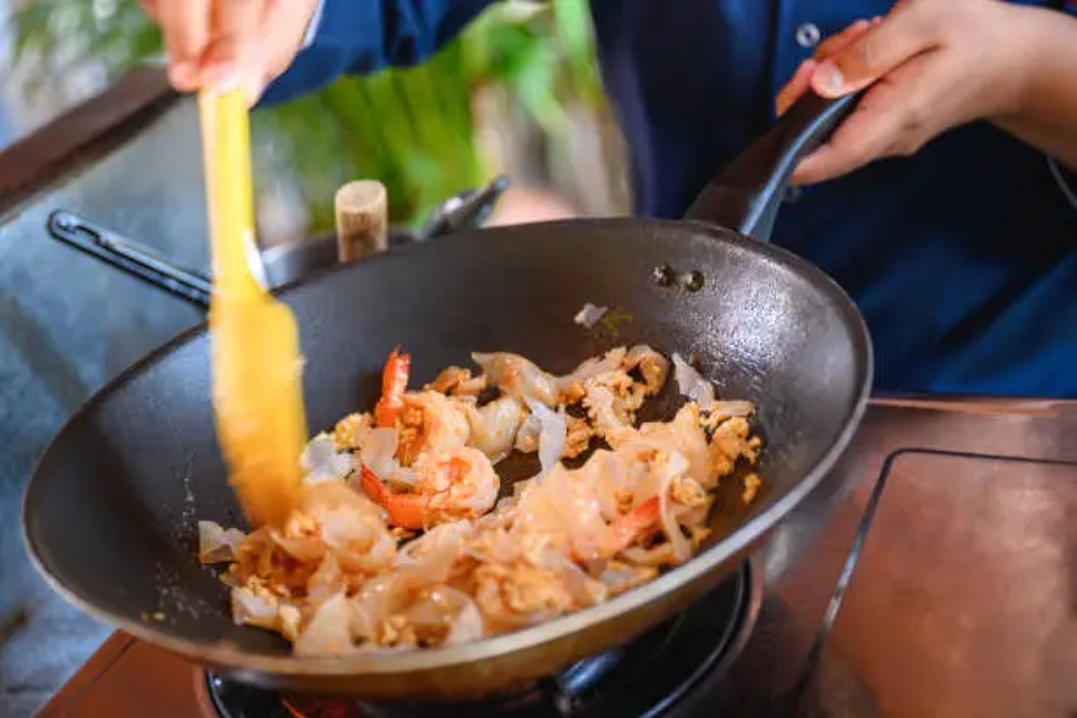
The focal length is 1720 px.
| the wok rim long side (m) | 0.265 |
| the stir-fried food length (m) | 0.207 |
| closer to viewer the wok rim vs the yellow spatula | wok rim |
| sensor-to-shrimp near (439, 490) distance (m) | 0.680 |
